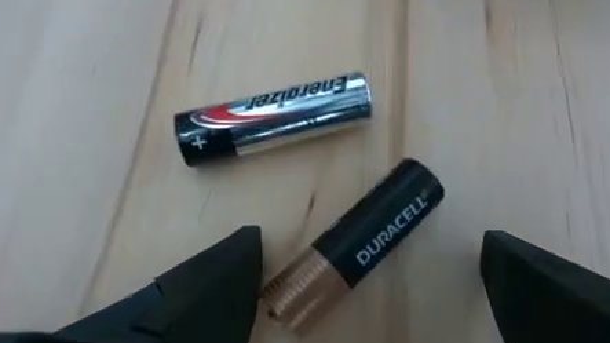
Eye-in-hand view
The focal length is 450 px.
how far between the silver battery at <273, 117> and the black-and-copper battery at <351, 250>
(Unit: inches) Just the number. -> 1.5
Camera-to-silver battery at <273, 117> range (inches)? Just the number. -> 4.4
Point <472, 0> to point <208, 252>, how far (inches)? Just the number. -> 4.3
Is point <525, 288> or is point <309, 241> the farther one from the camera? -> point <309, 241>
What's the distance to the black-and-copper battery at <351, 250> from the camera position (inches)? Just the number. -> 4.0
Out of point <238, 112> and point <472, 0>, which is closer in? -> point <238, 112>
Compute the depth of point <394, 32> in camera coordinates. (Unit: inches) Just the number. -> 5.2
